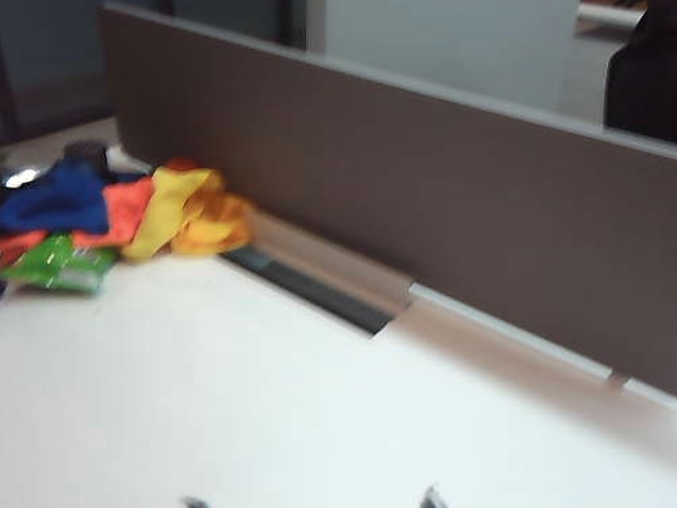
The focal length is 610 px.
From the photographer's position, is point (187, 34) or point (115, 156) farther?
point (115, 156)

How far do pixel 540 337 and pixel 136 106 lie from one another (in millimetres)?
899

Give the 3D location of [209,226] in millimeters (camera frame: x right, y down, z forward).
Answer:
(-230, -48, 1117)

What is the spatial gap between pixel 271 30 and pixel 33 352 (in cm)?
359.8

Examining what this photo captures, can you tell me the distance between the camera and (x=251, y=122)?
3.516 ft

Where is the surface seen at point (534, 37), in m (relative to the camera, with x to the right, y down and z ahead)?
(0.819, -0.907, 2.559)

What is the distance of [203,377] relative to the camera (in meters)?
0.84

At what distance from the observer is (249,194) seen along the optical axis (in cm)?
115.9

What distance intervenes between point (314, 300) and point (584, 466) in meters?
0.47

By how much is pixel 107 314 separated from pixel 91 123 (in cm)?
299.9

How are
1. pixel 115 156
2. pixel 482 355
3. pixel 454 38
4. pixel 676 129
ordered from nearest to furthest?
pixel 482 355
pixel 115 156
pixel 676 129
pixel 454 38

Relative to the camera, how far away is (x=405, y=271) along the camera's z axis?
99.5 centimetres

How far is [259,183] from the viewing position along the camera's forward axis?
1128 millimetres

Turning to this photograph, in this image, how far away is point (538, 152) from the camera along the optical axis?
0.76 m

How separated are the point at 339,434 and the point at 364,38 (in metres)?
1.60

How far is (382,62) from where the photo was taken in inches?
84.44

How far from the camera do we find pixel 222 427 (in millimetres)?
766

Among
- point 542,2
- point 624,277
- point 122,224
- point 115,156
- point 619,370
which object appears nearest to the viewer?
point 624,277

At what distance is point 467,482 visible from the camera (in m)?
0.70

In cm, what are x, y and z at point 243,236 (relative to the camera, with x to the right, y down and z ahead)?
(-17.3, -3.2, 112.9)

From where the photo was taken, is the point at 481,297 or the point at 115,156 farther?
the point at 115,156

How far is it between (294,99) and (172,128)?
1.125ft

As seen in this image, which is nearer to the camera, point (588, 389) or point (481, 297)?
point (588, 389)
